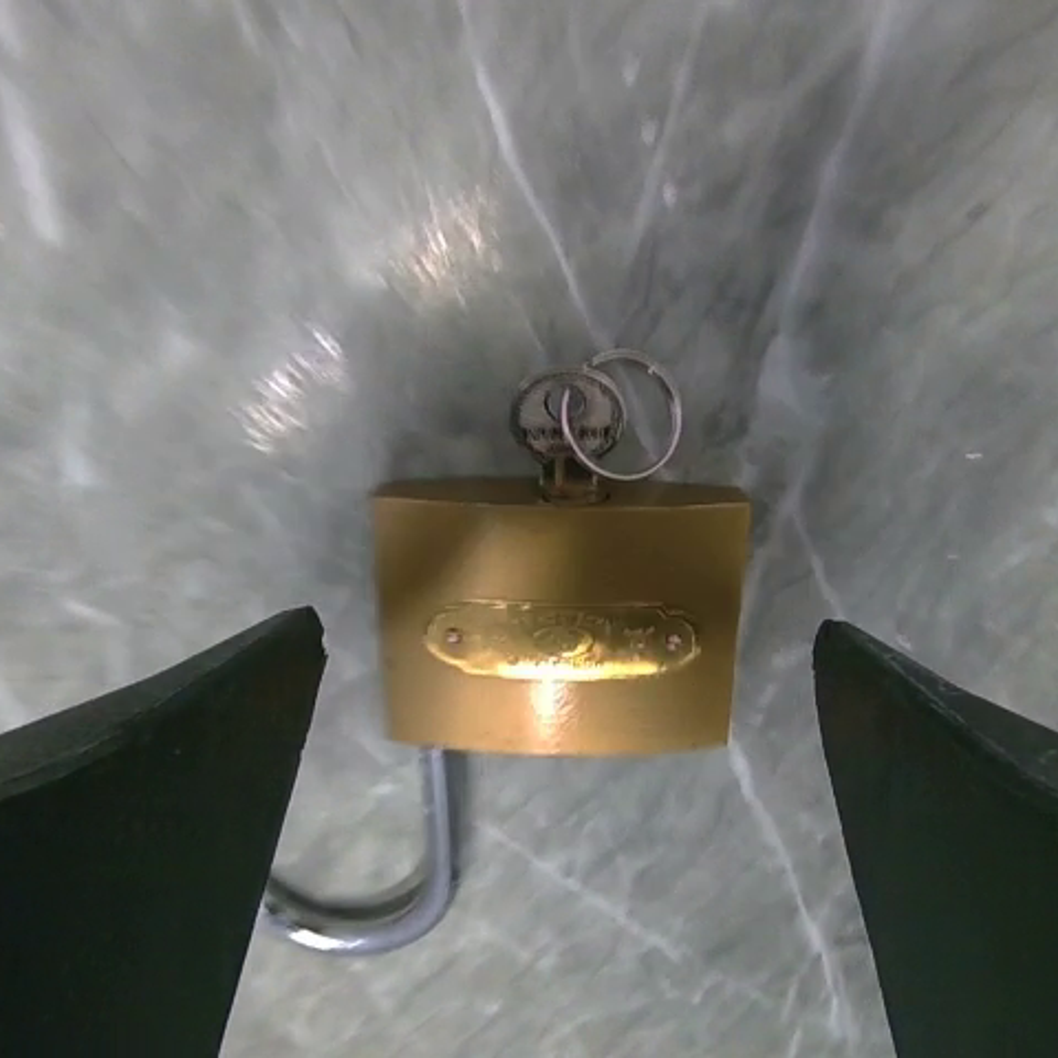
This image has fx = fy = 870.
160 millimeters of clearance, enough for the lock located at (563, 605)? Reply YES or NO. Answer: YES.
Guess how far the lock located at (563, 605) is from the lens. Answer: 150 millimeters.
